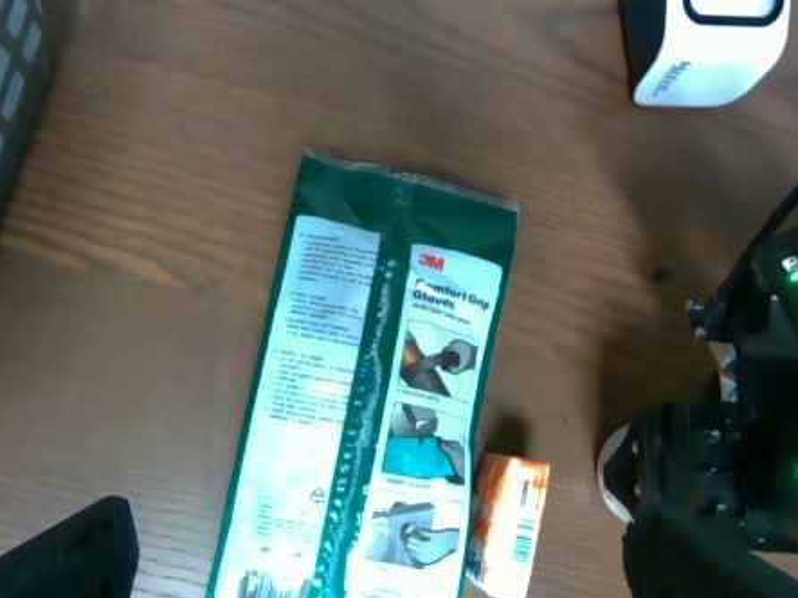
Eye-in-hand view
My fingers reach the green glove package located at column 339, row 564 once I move 0.020 metres to the left, 0.179 metres down and 0.152 metres forward.
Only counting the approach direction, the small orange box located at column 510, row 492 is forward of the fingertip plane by 0.177 metres.
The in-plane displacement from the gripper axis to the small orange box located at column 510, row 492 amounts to 0.074 metres to the right and 0.152 metres down.
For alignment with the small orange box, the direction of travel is right.
